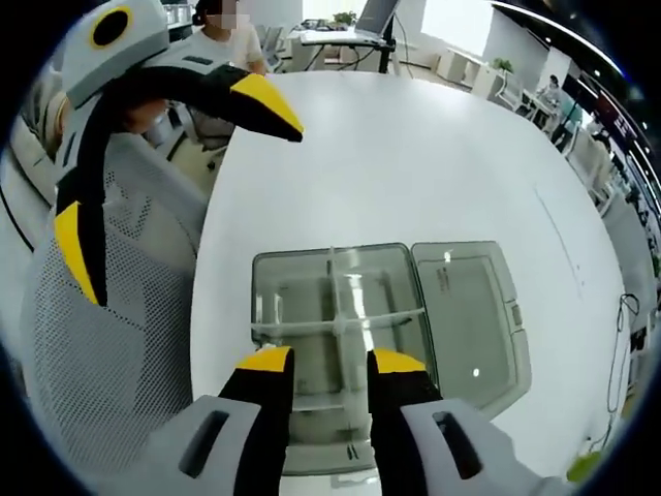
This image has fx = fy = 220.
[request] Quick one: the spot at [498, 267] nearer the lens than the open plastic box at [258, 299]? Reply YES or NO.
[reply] NO
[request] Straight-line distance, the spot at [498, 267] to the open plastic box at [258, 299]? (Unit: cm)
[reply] roughly 22.1 cm
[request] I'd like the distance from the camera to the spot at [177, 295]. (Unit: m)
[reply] roughly 0.189 m
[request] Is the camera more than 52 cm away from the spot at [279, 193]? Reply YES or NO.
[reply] NO
